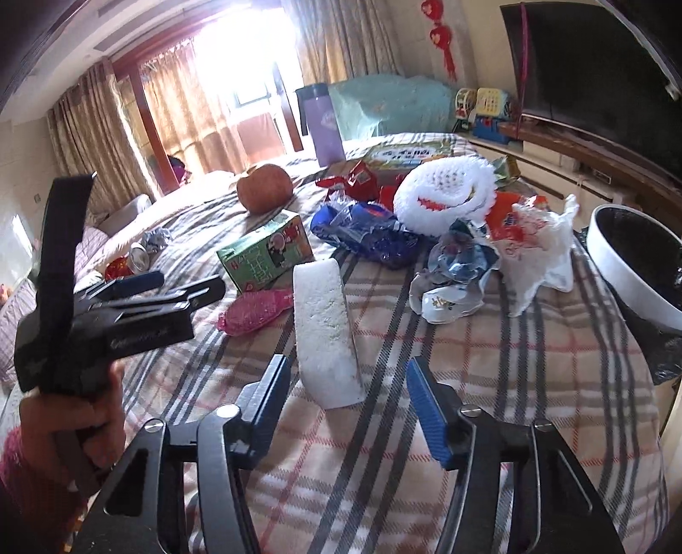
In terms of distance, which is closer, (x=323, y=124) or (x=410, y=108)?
(x=323, y=124)

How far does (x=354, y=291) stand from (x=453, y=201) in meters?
0.102

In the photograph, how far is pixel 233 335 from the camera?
0.193m

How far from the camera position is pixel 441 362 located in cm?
14.9

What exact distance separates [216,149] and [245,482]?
13.308 ft

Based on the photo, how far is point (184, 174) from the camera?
2675 mm

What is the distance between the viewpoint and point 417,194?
0.537 feet

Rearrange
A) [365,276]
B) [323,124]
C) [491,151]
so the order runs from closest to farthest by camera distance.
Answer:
[365,276] → [323,124] → [491,151]

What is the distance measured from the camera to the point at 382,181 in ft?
1.179

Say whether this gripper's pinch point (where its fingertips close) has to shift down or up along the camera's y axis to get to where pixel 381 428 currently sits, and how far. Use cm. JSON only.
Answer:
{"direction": "down", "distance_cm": 3.8}

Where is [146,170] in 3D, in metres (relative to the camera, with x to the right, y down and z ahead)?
(-1.922, -1.177, 1.766)

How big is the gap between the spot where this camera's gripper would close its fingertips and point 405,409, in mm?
43

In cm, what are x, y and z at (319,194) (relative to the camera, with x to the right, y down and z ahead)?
(-4.2, -15.5, 39.1)

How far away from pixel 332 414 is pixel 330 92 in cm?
246.8

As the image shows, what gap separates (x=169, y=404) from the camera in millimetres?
165

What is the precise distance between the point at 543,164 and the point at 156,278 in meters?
1.405

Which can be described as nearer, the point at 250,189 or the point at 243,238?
the point at 243,238

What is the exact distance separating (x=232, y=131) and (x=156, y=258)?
3639 millimetres

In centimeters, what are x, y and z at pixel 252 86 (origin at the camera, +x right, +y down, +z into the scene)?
(-133.0, -291.8, 268.6)

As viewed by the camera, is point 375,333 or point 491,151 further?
point 491,151

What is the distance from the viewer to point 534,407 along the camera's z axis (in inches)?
4.33

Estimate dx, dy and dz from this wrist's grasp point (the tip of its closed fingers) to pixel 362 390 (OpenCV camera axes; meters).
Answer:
(0.007, 0.016, 0.004)

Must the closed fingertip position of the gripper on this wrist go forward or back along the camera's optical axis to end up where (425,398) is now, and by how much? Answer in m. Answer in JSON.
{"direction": "back", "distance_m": 0.043}

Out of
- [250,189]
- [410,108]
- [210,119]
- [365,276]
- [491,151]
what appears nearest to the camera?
[365,276]

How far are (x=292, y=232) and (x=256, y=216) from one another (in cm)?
19.4

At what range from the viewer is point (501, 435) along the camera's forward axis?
0.062 m

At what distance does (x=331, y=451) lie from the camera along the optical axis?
12.4 centimetres
